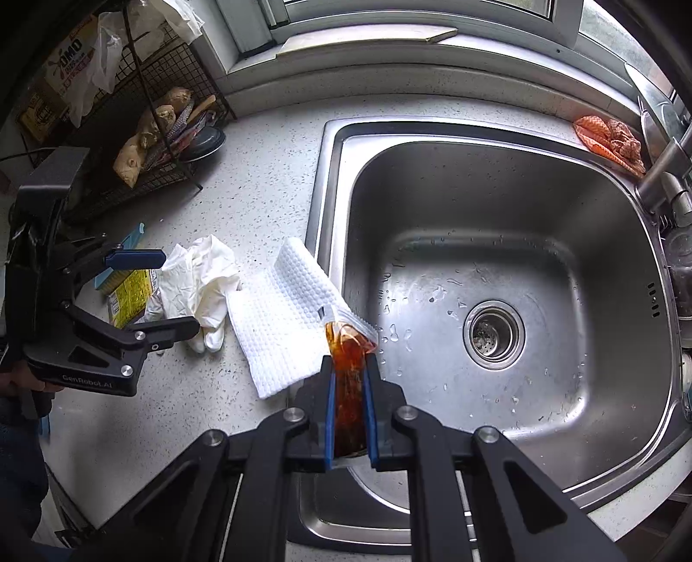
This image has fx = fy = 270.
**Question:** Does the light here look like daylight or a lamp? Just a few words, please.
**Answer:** Daylight from the window

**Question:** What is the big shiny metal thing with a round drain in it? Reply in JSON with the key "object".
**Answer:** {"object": "sink"}

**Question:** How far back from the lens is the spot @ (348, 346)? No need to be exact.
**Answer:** It's about 111 mm away.

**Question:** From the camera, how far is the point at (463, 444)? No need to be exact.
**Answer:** About 62 mm from the camera.

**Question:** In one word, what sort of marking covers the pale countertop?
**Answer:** Speckles

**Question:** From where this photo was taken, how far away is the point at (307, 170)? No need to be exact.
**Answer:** Somewhere near 237 mm.

